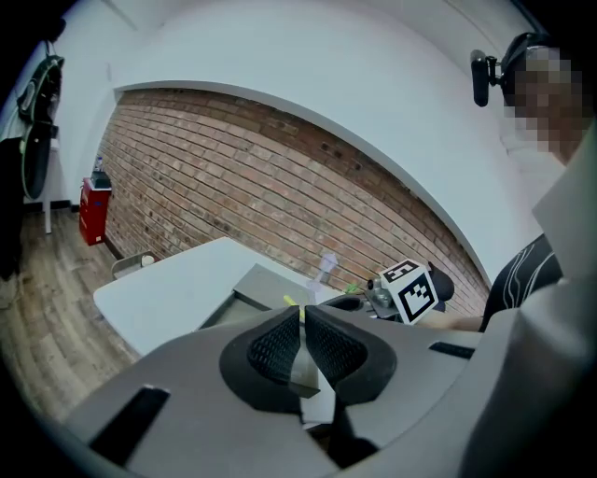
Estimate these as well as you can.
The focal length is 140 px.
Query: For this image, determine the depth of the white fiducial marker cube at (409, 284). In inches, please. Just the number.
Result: 6.0
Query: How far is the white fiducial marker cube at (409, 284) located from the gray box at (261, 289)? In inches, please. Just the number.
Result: 13.0
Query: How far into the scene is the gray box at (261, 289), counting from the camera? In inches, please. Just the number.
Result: 14.1
